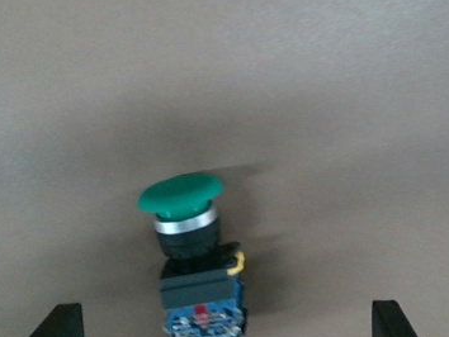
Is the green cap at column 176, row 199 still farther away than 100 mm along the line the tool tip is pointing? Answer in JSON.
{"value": false}
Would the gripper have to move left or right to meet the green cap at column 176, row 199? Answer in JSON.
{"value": "left"}
